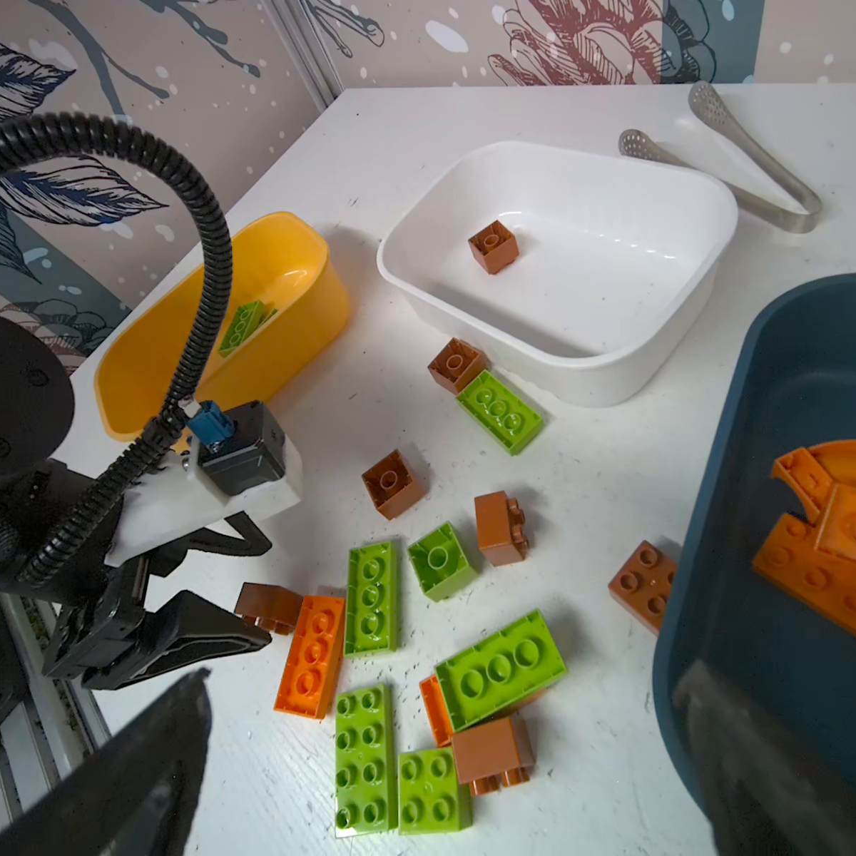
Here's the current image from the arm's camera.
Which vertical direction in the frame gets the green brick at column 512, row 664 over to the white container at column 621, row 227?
up
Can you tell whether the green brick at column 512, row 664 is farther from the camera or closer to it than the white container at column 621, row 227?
closer
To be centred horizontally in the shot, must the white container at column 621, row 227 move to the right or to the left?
left
